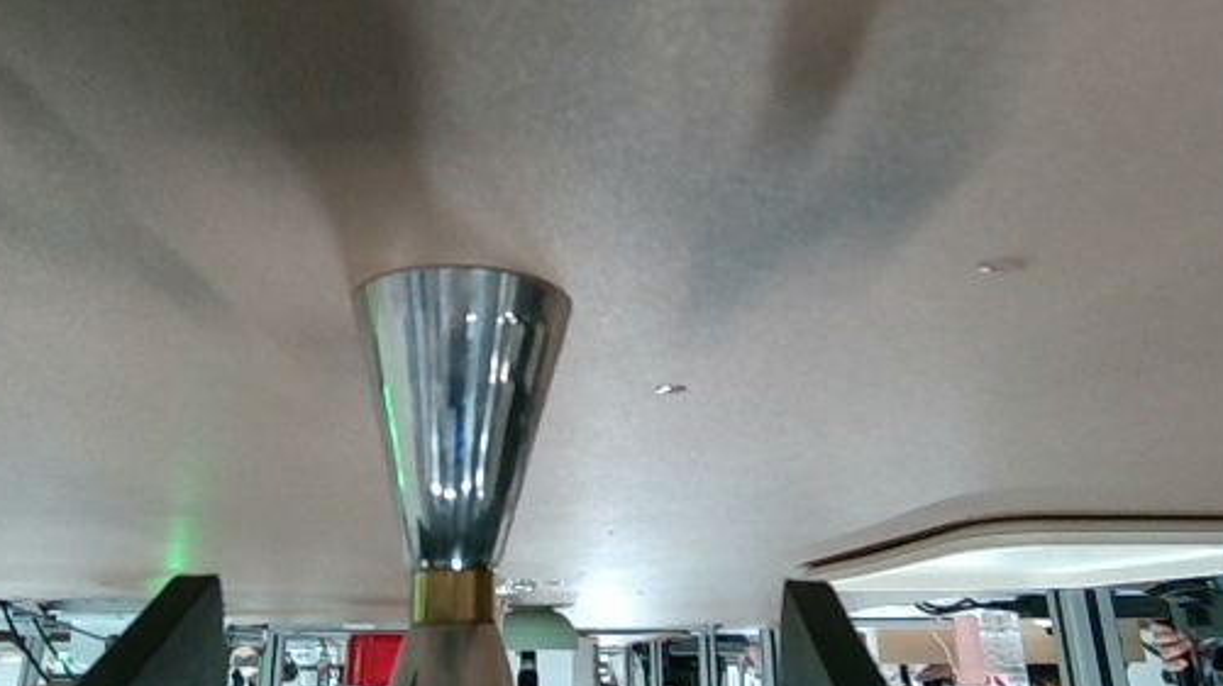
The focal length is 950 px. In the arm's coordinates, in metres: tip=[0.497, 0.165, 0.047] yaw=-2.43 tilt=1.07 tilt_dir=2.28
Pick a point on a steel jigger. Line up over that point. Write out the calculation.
Steel jigger: at (460, 416)
Going straight down, the gripper lands at: (502, 552)
Gap right in the picture ≈ -0.006 m
Gap up in the picture ≈ 0.019 m
Picture right, in the arm's axes = (cos(yaw), sin(yaw)) = (cos(-2.43), sin(-2.43)) = (-0.757, -0.653)
Picture up, in the arm's axes = (-sin(yaw), cos(yaw)) = (0.653, -0.757)
Move = gap right × picture right + gap up × picture up = -0.006 × (-0.757, -0.653) + 0.019 × (0.653, -0.757) = (0.017, -0.010) m
Target = tip + move = (0.497, 0.165) + (0.017, -0.010) = (0.514, 0.155) m
Length of the move = √(0.017² + (-0.010)²) = 0.01972 m
Lined up already (within 0.02 m)? 0.01972 < 0.02, so yes
